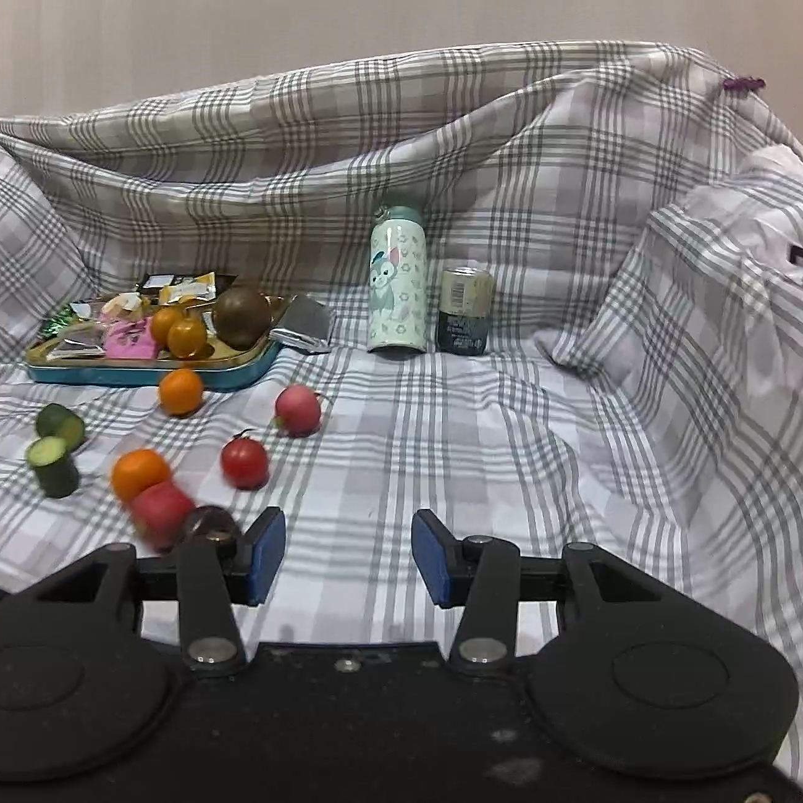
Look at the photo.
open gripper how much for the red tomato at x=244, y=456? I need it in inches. roughly 1.3 in
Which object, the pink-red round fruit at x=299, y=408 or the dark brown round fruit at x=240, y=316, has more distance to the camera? the dark brown round fruit
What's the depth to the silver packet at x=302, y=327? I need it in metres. roughly 0.485 m
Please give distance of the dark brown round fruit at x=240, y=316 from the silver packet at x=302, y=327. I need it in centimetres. roughly 7.0 cm
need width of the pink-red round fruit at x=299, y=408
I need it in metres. roughly 0.036 m
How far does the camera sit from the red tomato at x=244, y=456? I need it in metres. roughly 0.302 m
